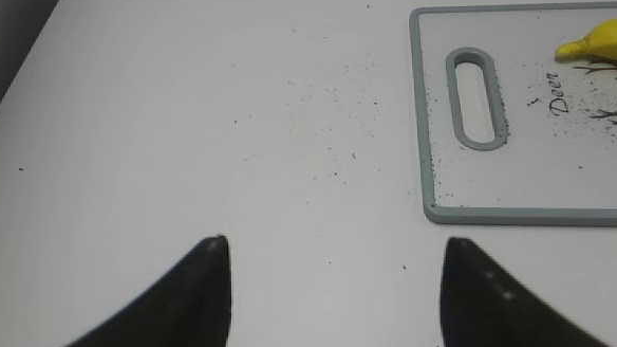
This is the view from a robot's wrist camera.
the board at (429, 112) depth value = 42.3 centimetres.
side shift to align with the board at (429, 112) = Right by 8.0 centimetres.
